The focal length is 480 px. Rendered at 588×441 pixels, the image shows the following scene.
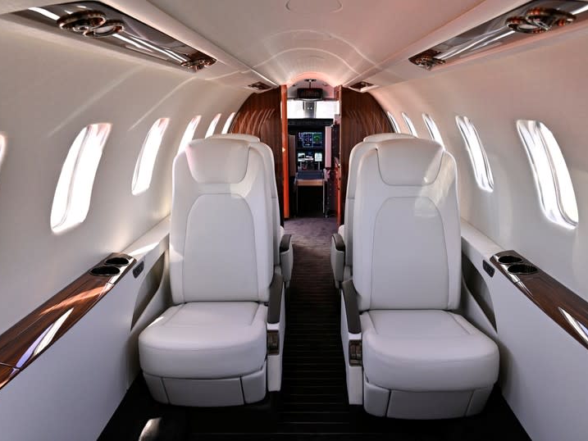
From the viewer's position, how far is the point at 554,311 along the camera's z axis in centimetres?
236

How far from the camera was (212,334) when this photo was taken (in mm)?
2730

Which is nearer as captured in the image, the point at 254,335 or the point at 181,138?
the point at 254,335

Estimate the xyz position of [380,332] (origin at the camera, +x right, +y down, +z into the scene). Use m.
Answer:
(0.50, 0.66, 2.78)

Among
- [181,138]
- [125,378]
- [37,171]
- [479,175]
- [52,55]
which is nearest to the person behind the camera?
[52,55]

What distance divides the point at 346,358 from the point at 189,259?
48.2 inches

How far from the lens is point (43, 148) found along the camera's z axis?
91.7 inches

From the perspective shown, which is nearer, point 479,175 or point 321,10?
point 321,10

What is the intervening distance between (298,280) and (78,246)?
3015mm

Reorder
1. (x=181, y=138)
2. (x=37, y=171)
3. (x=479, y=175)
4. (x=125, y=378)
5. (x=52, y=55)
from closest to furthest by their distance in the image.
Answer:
(x=52, y=55)
(x=37, y=171)
(x=125, y=378)
(x=479, y=175)
(x=181, y=138)

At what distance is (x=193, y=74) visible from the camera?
3603 mm

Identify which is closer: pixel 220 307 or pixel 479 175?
pixel 220 307

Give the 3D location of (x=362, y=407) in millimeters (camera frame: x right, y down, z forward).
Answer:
(398, 1094, 2776)

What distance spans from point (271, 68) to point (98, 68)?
3216mm

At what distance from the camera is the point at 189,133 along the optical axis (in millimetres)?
5799

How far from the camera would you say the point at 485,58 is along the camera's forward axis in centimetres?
244

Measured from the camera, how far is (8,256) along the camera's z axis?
7.16 ft

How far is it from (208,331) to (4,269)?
43.2 inches

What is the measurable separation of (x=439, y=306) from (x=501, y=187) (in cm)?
116

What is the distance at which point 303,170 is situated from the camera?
11.6 metres

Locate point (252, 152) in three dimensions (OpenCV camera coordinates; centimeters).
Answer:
(-28, -45, 317)

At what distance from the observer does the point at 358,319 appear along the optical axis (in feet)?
9.31

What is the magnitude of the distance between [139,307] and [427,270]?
6.51 ft
